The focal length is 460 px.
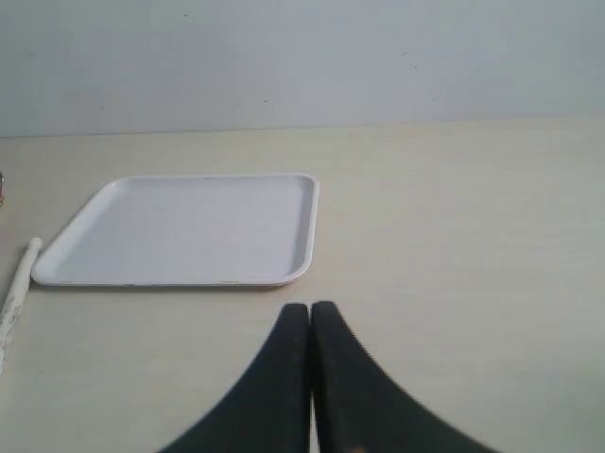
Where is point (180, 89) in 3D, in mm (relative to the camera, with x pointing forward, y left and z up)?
(668, 173, 170)

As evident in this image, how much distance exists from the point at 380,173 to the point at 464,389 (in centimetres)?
29.7

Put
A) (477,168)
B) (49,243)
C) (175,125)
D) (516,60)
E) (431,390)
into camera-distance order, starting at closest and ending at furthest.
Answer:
(431,390) < (49,243) < (477,168) < (516,60) < (175,125)

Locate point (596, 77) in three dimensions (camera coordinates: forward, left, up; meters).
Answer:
(0.612, -0.385, 0.169)

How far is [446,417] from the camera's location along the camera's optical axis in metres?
0.29

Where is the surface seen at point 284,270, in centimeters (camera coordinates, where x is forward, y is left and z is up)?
(41.8, 1.5, -5.6)

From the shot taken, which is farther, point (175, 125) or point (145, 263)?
point (175, 125)

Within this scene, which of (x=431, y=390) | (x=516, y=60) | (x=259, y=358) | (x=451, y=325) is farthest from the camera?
(x=516, y=60)

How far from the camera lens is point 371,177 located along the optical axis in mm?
550

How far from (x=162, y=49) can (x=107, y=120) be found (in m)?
0.15

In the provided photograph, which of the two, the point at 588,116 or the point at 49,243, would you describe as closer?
the point at 49,243

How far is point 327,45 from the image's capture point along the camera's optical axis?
61.3 centimetres

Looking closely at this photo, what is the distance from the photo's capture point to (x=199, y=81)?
2.160 ft

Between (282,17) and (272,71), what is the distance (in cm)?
7.2

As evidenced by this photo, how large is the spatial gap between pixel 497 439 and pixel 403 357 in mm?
76

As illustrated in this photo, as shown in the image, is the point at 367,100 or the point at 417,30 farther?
the point at 367,100

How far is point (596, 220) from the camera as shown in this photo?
0.45 m

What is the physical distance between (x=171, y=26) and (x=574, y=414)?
0.60 metres

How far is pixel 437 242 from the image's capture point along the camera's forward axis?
0.44m

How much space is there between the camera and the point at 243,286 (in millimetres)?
406

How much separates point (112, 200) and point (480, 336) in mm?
412

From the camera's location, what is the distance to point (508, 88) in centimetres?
62.9

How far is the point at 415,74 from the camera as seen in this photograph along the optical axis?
626 millimetres
